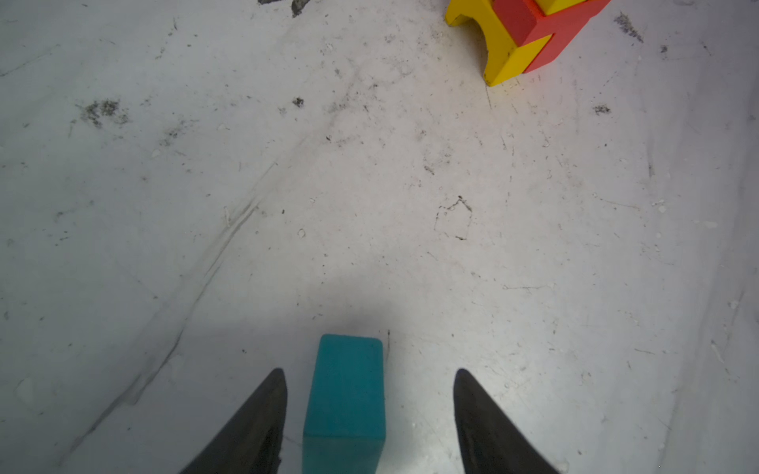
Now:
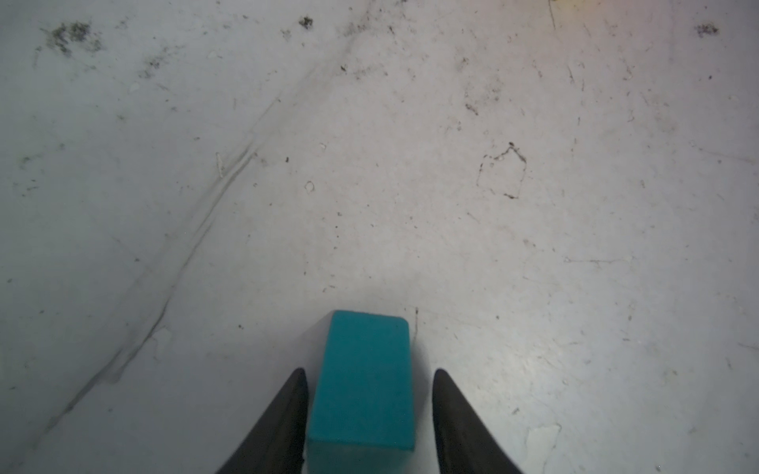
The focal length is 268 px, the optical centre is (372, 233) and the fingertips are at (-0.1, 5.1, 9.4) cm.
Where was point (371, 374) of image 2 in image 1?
[352, 383]
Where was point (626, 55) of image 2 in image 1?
[544, 128]
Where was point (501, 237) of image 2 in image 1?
[454, 271]
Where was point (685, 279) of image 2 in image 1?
[593, 300]
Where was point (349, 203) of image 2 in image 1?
[333, 246]
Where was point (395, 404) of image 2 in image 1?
[371, 405]
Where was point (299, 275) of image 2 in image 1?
[292, 306]
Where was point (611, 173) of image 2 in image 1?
[536, 219]
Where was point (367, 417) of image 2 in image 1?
[349, 415]
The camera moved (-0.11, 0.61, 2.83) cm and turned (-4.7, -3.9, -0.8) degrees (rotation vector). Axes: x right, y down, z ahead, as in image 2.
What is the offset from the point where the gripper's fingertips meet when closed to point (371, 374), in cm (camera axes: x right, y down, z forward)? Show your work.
In image 1: (352, 383)
Lens distortion: small, but non-square pixels can throw off triangulation
Depth by eye ≈ 8.3 cm
Right of the camera ≈ 0.0 cm
Down from the camera ≈ 4.1 cm
Offset = (right, down, depth) − fingertips = (0.0, 4.1, 8.3) − (-0.1, 5.1, 9.4) = (0.1, -1.0, -1.1) cm
Would the fingertips close on that exact spot? maybe
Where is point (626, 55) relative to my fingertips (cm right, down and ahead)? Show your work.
In image 1: (544, 128)
Lens distortion: small
With the camera's turn undone = (544, 128) rotated by (4.7, 3.9, 0.8) degrees = (580, 99)
Shift in x = 580 − 626 = -46 px
Pixels from centre = 580 − 372 = 208 px
Depth = (focal length × move right − pixels from centre × move ahead) / shift = (268 × (-0.11) − 208 × 2.83) / (-46) = (-29.48 − 588.64) / (-46) = -618.12 / (-46) = 13.4 cm
Right of the camera ≈ 12.8 cm
Down from the camera ≈ -8.4 cm
Offset = (right, down, depth) − fingertips = (12.8, -8.4, 13.4) − (-0.1, 5.1, 9.4) = (12.9, -13.5, 4.0) cm
Would the fingertips close on that exact spot? no
